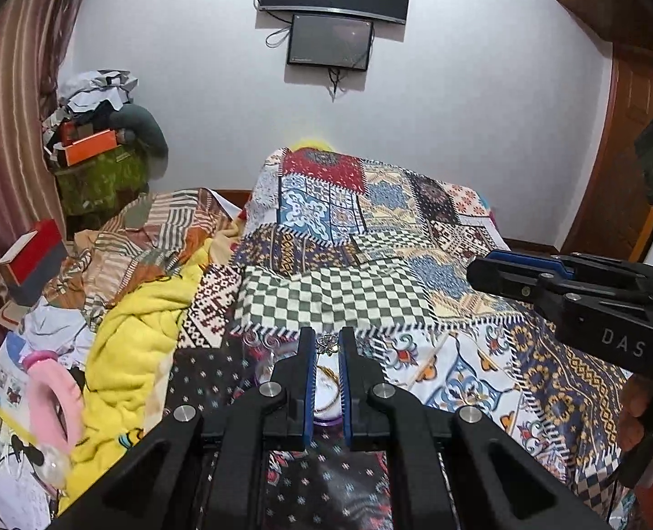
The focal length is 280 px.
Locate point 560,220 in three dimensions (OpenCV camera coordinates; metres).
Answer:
(1.945, -0.370, 1.704)

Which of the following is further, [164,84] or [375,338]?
[164,84]

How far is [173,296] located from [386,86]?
4.632ft

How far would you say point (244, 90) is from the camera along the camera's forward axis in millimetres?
1215

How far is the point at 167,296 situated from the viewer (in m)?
0.387

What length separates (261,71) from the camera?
1.164m

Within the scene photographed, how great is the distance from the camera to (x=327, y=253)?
578mm

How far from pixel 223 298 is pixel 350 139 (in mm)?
1307

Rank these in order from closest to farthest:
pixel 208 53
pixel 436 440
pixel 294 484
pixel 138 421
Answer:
pixel 436 440
pixel 294 484
pixel 138 421
pixel 208 53

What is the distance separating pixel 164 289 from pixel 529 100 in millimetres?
2049

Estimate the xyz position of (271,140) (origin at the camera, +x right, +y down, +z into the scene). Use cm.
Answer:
(-30.2, -68.2, 139.9)

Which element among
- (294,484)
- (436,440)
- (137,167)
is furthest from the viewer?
(137,167)

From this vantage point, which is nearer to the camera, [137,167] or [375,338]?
[375,338]

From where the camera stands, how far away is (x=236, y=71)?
1.148m

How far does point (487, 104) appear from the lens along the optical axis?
124.7 cm

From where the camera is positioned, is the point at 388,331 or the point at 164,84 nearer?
the point at 388,331

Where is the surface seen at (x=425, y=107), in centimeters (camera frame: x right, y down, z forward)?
(54.2, -86.9, 129.2)

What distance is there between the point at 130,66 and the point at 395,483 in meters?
1.932

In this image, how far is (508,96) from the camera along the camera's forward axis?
1.194m

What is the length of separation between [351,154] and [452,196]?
2.647ft

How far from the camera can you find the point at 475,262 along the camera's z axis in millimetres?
137

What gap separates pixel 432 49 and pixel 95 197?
1924 mm

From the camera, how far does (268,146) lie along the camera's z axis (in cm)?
141.8
